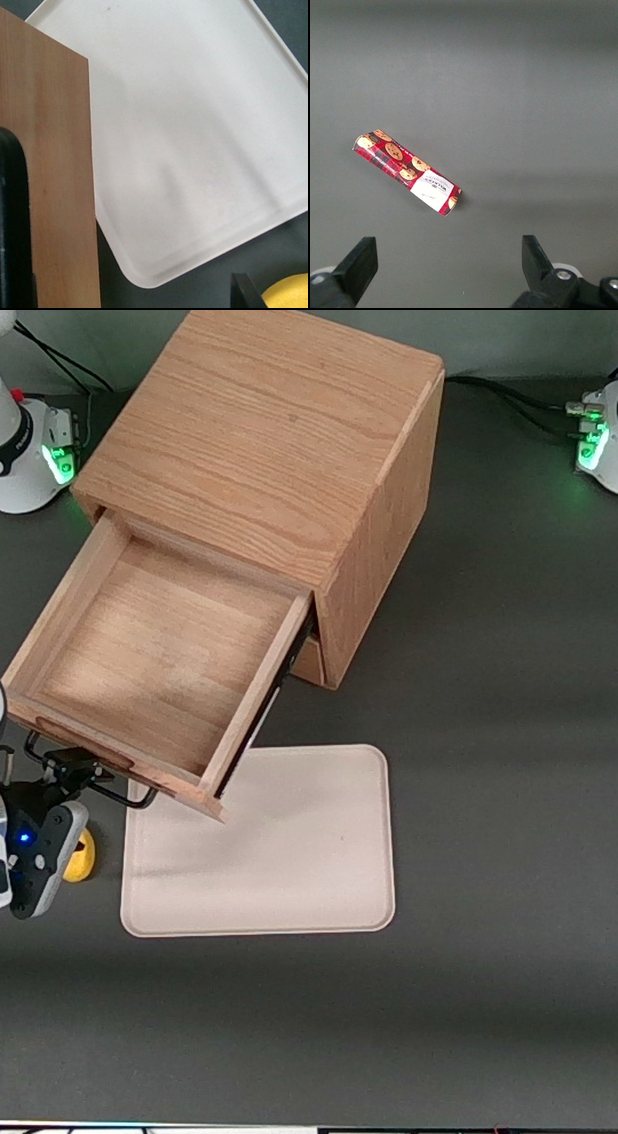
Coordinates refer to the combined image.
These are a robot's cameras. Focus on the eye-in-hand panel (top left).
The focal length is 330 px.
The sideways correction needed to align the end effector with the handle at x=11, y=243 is 3.7 centimeters to the left.
